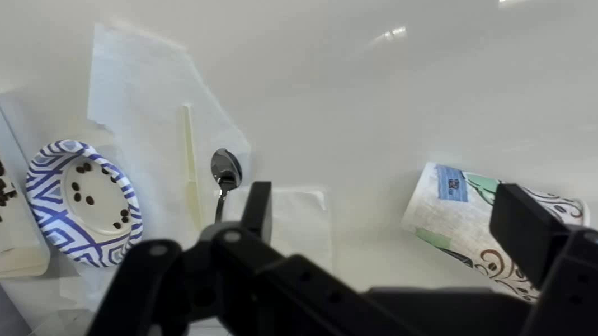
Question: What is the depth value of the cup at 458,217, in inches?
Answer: ~11.8 inches

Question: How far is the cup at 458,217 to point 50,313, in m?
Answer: ~0.587 metres

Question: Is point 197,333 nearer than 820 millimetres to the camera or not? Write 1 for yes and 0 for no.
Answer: 1

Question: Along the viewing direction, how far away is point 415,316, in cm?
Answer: ~8.8 centimetres

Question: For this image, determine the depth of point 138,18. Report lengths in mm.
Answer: ~392 millimetres

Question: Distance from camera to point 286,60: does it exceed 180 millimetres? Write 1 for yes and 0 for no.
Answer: 1

